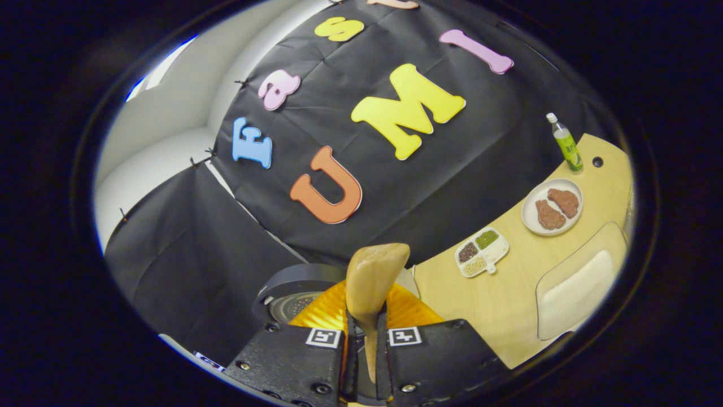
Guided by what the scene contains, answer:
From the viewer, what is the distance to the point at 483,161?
531mm

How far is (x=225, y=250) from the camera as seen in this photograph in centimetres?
74.4

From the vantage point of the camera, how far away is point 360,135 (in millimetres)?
643

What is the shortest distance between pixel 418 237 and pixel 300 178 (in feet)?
1.931

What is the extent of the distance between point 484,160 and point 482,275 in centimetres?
44.1

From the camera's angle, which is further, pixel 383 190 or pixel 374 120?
pixel 383 190

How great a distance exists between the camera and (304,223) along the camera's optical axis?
2.833ft

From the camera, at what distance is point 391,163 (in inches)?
25.55

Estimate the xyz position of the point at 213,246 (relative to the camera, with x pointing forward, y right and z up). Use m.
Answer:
(0.712, -0.800, -0.239)

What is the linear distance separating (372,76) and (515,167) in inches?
26.35

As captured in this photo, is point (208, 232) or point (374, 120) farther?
point (208, 232)

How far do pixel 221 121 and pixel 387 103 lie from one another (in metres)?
1.023

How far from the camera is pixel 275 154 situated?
76.4 centimetres

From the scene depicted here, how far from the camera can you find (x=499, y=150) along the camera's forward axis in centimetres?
49.0

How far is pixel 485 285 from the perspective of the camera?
34.2 centimetres

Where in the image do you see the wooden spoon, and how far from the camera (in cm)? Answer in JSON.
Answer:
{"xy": [371, 277], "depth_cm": 8.9}

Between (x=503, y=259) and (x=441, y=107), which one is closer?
(x=503, y=259)

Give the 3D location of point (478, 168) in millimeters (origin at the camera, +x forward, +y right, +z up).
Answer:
(550, 422, 157)
